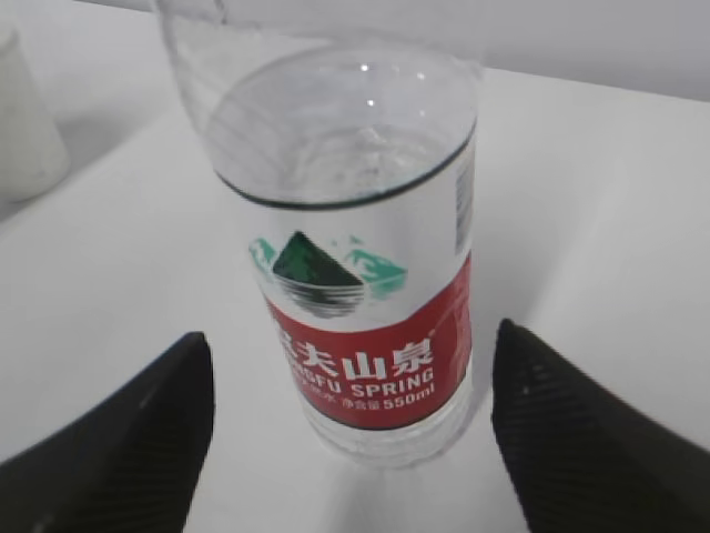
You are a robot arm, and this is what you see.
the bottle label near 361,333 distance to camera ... 14 centimeters.
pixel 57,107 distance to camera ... 43 centimeters.
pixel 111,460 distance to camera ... 7 centimeters.
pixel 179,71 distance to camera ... 43 centimeters.
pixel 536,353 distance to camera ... 10 centimeters.
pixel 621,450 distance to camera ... 7 centimeters.
